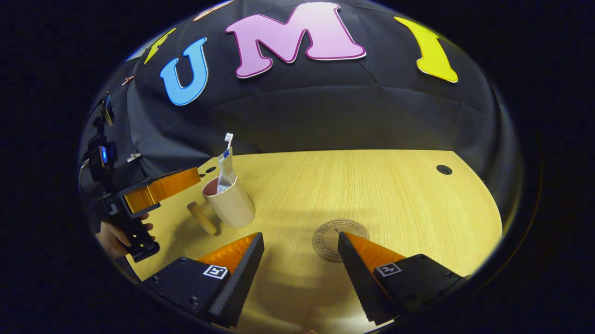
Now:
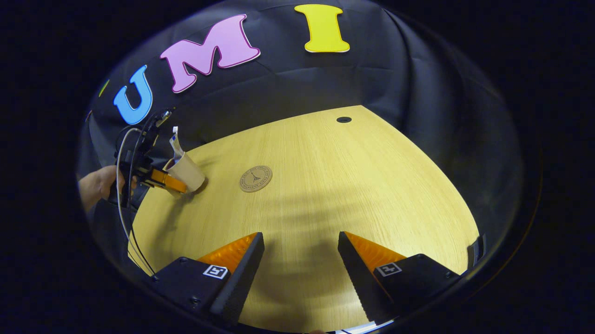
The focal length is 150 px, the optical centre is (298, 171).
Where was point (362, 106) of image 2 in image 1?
[455, 153]
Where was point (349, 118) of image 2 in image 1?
[449, 169]
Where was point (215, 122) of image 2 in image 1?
[283, 130]
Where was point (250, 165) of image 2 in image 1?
[330, 213]
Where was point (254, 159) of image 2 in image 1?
[336, 202]
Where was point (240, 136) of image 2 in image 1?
[311, 156]
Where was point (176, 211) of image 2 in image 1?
[197, 238]
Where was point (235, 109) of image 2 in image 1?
[316, 120]
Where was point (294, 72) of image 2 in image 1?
[402, 91]
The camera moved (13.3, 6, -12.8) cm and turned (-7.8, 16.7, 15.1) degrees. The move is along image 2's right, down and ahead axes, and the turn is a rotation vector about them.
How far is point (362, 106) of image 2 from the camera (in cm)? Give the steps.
Same point in image 1: (455, 153)
Lens distortion: too large to triangulate
Depth by eye ≈ 54.0 cm
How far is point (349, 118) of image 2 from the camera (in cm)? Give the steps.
Same point in image 1: (449, 169)
Lens distortion: too large to triangulate
Depth by eye ≈ 47.4 cm
